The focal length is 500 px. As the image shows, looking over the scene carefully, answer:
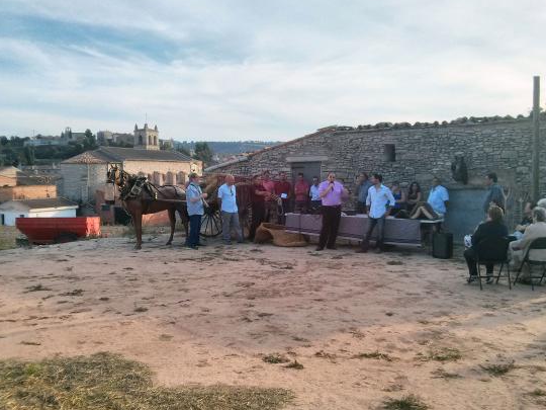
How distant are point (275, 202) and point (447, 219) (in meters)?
4.79

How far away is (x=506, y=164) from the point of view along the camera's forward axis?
1276 centimetres

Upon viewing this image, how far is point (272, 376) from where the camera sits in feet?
14.8

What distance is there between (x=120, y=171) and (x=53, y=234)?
6673 mm

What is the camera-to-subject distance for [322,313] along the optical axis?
256 inches

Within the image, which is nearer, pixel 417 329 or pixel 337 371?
pixel 337 371

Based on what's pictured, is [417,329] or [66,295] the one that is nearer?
[417,329]

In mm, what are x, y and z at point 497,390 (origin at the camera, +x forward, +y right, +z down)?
(4180, 1872, 1540)

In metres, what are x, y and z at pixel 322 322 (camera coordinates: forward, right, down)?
(6.12, 0.60, 1.44)

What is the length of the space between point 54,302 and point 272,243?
21.4ft

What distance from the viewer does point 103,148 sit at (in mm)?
66004

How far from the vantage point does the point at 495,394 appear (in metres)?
4.10

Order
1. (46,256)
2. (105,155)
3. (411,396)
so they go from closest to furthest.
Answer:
(411,396), (46,256), (105,155)

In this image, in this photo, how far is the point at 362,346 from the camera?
530 centimetres

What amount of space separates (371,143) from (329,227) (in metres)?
4.21

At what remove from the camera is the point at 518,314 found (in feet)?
21.4

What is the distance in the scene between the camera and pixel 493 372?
4.59 m

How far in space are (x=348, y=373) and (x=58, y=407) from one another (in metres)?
2.46

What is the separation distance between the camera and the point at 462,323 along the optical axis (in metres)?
6.11

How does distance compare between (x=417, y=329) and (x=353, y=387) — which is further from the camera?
(x=417, y=329)

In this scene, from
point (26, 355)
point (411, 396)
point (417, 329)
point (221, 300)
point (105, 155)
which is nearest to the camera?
point (411, 396)

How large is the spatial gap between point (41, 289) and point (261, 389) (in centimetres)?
513

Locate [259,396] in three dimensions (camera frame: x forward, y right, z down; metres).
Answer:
(4.03, -0.11, 1.54)
